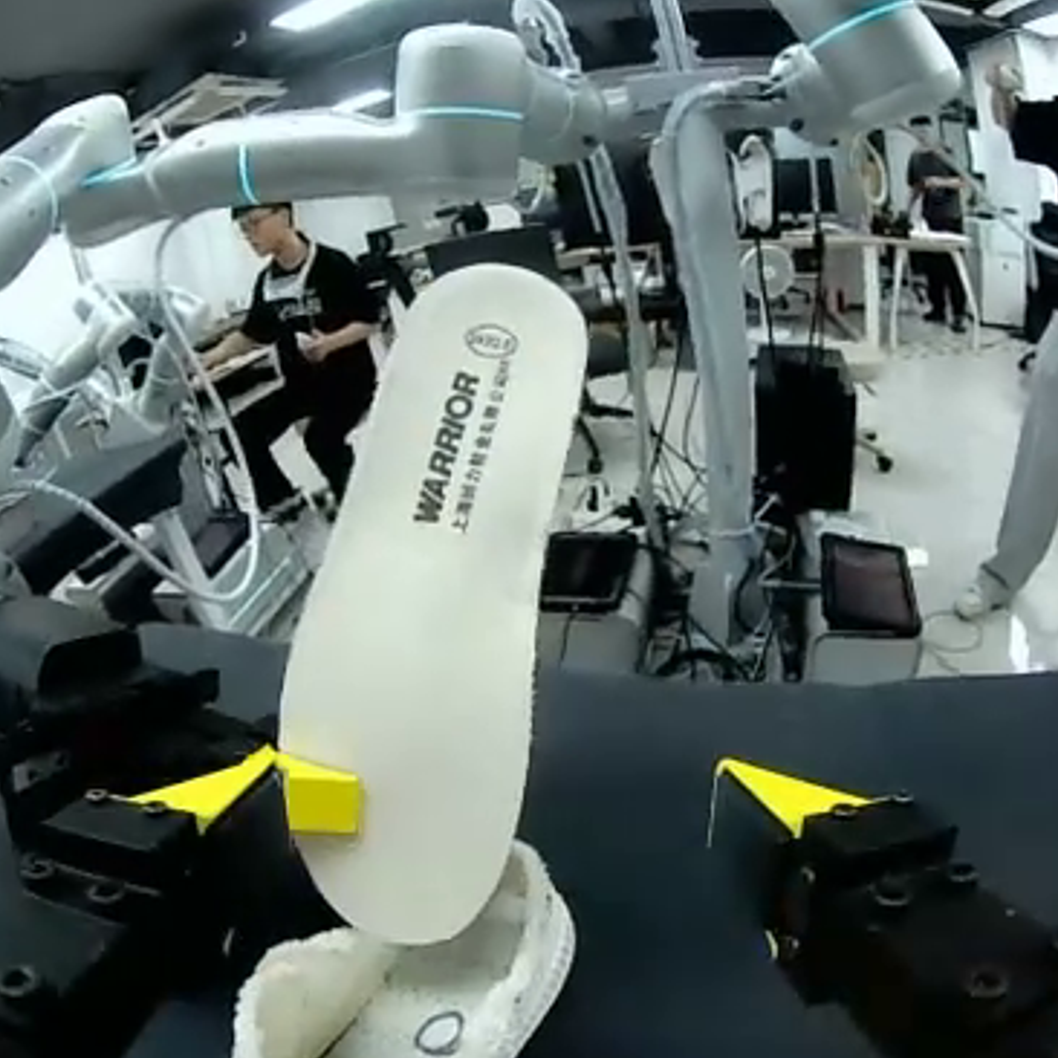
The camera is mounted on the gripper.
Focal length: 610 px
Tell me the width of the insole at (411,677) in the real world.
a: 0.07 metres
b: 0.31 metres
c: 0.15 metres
a

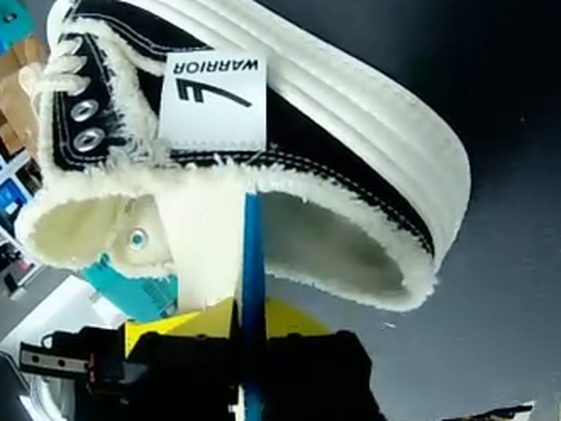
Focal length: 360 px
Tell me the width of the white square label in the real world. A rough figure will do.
0.03 metres.

